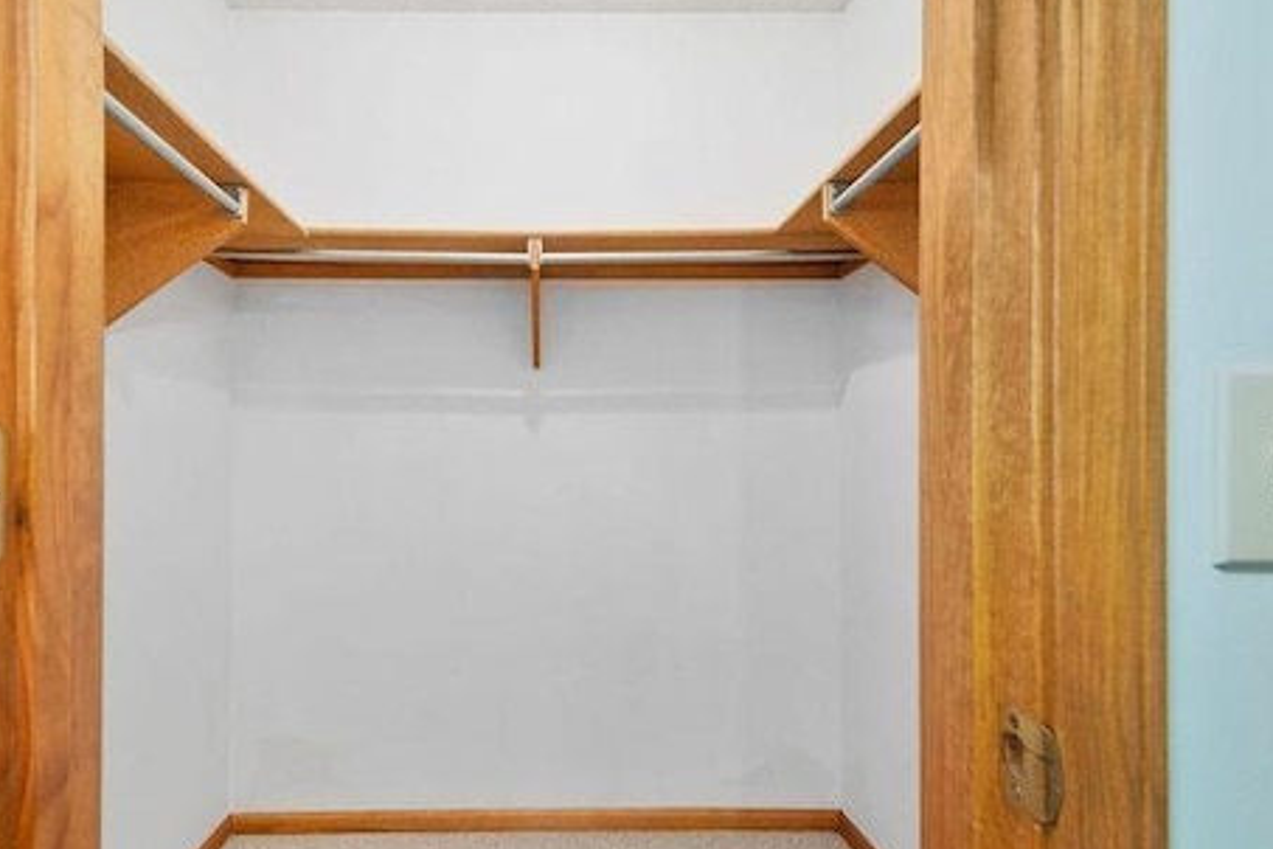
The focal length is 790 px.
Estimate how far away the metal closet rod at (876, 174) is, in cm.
150.7
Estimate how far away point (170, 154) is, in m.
1.333
